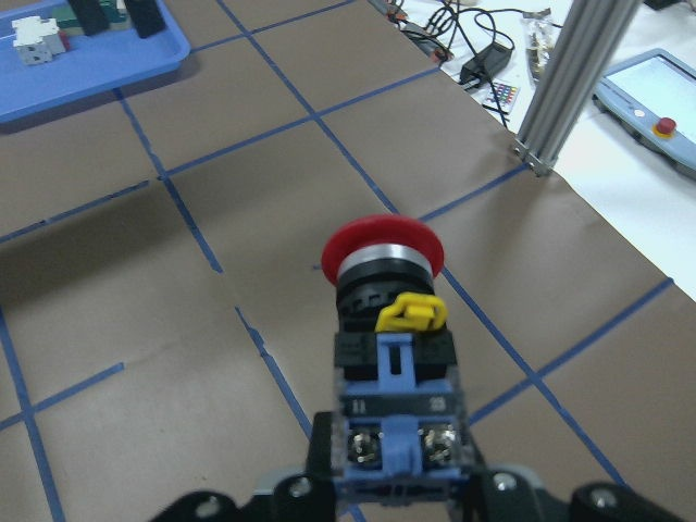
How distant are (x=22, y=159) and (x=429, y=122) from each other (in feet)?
1.916

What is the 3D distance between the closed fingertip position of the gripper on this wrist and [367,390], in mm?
38

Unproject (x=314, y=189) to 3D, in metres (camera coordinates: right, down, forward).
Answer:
(-0.048, -0.097, 0.688)

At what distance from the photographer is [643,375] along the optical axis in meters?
0.559

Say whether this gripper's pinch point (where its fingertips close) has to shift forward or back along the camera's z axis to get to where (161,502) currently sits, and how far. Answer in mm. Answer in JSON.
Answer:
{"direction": "forward", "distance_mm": 318}

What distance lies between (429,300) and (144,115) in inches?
28.87

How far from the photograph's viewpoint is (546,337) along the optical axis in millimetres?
580

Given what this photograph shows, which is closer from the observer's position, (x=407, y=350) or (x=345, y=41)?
(x=407, y=350)

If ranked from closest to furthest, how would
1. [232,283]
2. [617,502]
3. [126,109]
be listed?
[617,502]
[232,283]
[126,109]

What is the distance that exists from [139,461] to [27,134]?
516 mm

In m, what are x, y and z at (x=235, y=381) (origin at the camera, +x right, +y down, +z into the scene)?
(-0.123, 0.129, 0.543)

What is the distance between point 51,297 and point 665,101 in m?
1.068

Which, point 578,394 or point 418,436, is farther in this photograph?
point 578,394

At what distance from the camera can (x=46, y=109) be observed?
0.753 m

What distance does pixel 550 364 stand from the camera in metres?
0.563

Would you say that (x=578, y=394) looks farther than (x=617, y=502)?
Yes

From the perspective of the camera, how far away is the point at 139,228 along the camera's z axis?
645 millimetres

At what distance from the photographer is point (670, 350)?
1.890 ft

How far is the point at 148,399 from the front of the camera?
530 mm

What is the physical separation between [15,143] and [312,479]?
79.5 centimetres

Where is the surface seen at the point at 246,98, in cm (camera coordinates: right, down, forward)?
(-16.1, -25.1, 78.2)

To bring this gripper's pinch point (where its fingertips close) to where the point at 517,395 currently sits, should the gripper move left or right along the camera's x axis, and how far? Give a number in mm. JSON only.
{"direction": "right", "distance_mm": 168}

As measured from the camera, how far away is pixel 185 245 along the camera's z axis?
24.95 inches

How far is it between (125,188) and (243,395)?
13.27 inches

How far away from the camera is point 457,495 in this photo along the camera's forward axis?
0.114m

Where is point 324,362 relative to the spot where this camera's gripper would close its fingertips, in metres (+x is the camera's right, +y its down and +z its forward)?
(-0.040, 0.054, 0.397)

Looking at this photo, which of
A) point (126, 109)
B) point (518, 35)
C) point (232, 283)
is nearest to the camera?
point (232, 283)
